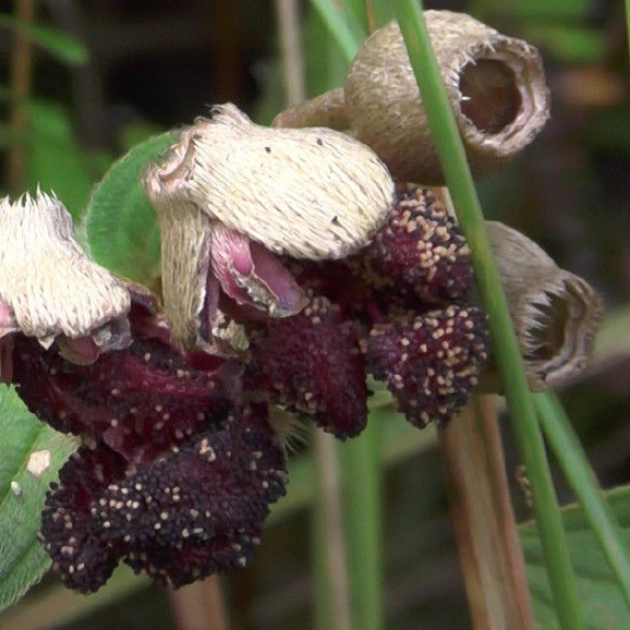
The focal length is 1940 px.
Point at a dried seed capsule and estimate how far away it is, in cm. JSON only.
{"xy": [471, 87], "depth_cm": 10.8}
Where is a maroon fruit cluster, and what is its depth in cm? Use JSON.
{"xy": [214, 409], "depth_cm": 10.5}
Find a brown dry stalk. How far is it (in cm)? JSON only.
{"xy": [485, 520], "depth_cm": 11.6}
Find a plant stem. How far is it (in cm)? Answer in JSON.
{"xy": [597, 510], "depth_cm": 10.9}
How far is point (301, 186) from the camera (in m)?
0.098
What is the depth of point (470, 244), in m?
0.103
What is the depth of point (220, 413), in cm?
10.6
